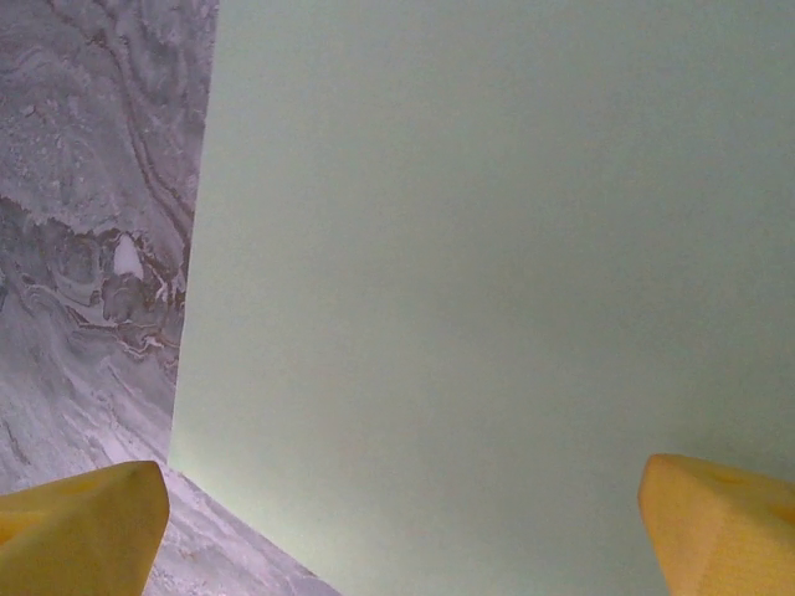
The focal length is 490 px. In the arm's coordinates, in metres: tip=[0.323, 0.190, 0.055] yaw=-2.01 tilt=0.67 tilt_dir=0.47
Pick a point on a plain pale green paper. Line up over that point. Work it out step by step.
Plain pale green paper: at (492, 270)
Where the gripper would land: (482, 426)
Offset right in the image ≈ 0.004 m
Offset up in the image ≈ 0.041 m
Image right, in the arm's axes = (cos(yaw), sin(yaw)) = (cos(-2.01), sin(-2.01)) = (-0.425, -0.905)
Image up, in the arm's axes = (-sin(yaw), cos(yaw)) = (0.905, -0.425)
Move = offset right × image right + offset up × image up = 0.004 × (-0.425, -0.905) + 0.041 × (0.905, -0.425) = (0.035, -0.021) m
New position = tip + move = (0.323, 0.190) + (0.035, -0.021) = (0.358, 0.169) m
Distance to move = √(0.035² + (-0.021)²) = 0.041 m
Lined up before moving (within 0.02 m)? 0.041 ≥ 0.02, so no
